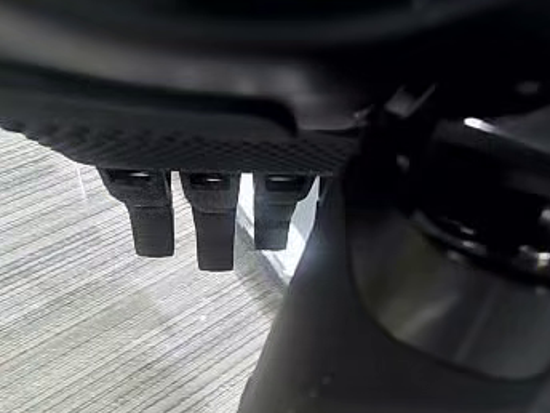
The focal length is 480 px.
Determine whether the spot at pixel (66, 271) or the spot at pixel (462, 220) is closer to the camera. The closer one is the spot at pixel (462, 220).
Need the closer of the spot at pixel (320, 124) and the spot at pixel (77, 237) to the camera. I'd say the spot at pixel (320, 124).
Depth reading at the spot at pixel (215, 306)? It's 0.551m away.
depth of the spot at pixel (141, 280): I'd say 0.548m.
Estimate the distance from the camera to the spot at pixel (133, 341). Roughly 0.512m from the viewpoint.
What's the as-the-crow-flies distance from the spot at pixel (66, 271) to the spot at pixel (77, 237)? Close to 0.042m.
